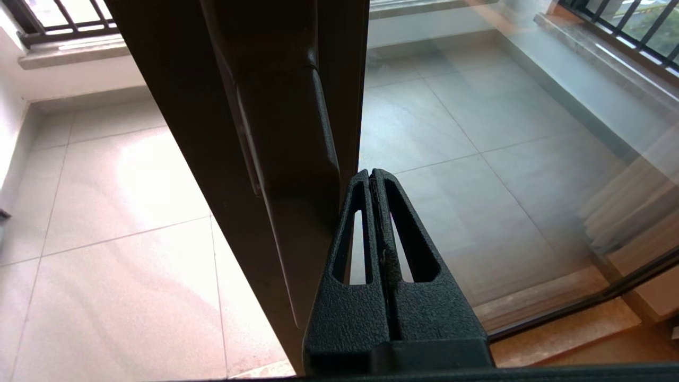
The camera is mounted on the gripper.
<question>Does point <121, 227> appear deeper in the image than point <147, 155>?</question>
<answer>No.</answer>
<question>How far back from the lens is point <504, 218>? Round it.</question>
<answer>About 1.4m.</answer>
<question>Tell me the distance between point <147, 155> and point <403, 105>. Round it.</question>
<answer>About 1.2m.</answer>
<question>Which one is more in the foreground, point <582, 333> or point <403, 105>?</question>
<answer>Point <582, 333>.</answer>
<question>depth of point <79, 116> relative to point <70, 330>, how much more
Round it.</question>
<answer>About 0.6m.</answer>
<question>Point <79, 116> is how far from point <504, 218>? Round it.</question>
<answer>About 2.0m.</answer>
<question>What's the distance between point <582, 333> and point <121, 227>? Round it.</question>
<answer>About 1.7m.</answer>
